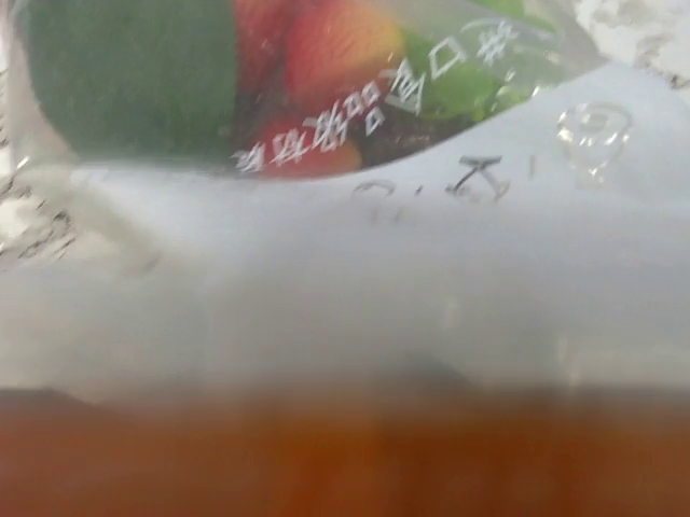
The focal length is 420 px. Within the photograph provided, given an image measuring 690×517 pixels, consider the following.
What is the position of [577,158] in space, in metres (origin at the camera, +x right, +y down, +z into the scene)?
(0.125, -0.058, 0.230)

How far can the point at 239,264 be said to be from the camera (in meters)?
0.181

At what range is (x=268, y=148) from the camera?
197mm

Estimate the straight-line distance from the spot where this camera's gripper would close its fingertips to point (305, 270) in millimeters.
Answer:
38

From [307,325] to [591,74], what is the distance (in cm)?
22.6

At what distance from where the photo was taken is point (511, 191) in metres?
0.213

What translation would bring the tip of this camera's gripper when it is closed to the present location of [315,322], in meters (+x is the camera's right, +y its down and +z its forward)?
(-0.007, 0.005, 0.025)

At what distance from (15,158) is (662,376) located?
0.295 meters

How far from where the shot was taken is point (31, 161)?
0.571 ft

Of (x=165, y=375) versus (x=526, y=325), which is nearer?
(x=165, y=375)

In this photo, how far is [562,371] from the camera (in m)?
0.184

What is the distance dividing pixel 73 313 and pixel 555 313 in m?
0.203

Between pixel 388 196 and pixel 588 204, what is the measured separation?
0.109 meters

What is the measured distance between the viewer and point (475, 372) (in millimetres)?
177

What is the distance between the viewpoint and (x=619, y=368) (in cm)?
18.8

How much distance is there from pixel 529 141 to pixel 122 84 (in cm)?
20.3

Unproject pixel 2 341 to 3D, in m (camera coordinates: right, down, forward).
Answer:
(-0.126, 0.028, 0.152)

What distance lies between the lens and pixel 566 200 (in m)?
0.218

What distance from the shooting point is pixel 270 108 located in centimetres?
19.5

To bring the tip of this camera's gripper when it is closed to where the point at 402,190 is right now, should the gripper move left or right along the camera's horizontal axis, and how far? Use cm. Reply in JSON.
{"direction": "right", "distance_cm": 3.3}

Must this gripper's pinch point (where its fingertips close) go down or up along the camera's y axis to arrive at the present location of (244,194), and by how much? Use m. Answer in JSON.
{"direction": "up", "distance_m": 0.050}

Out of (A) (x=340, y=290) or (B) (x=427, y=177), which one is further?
(B) (x=427, y=177)

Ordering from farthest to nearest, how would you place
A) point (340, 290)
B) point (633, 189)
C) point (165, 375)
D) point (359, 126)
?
point (633, 189) > point (359, 126) > point (340, 290) > point (165, 375)

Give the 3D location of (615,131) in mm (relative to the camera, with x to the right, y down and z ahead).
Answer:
(153, -76, 240)

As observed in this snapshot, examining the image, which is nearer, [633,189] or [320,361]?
[320,361]

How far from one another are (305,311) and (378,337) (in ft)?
0.230

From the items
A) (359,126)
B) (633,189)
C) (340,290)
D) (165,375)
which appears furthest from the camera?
(633,189)
